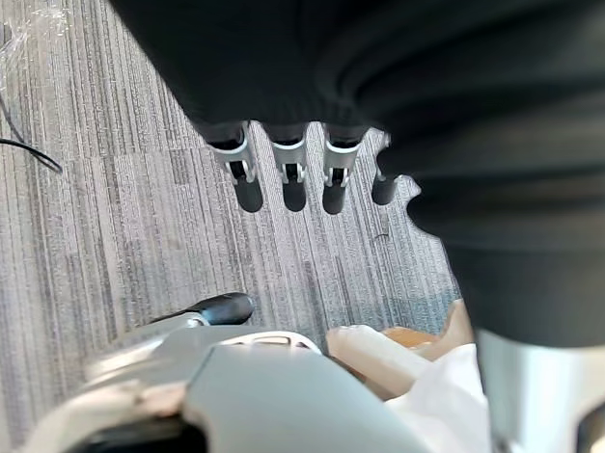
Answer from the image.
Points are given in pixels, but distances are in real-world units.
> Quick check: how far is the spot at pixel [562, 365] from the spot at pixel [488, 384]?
0.7 inches
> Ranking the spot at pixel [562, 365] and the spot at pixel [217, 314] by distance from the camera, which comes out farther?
the spot at pixel [217, 314]
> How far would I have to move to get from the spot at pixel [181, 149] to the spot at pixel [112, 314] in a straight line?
13.1 inches
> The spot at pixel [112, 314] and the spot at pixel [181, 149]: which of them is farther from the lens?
the spot at pixel [181, 149]
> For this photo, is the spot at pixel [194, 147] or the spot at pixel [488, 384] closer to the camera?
the spot at pixel [488, 384]
